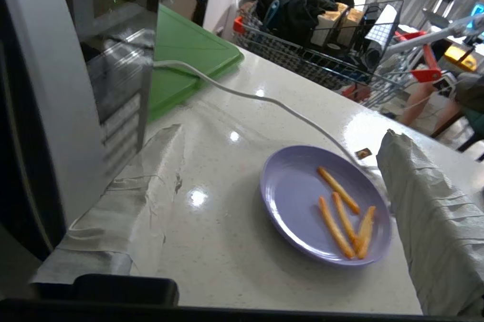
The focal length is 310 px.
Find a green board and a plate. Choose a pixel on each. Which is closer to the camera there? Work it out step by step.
Green board: at (188, 45), depth ≈ 58.5 cm
Plate: at (292, 185), depth ≈ 45.7 cm
Compare the depths: 45.7 < 58.5
Answer: plate
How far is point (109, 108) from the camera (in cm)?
19.0
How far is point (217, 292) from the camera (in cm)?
31.7
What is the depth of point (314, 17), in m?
1.003
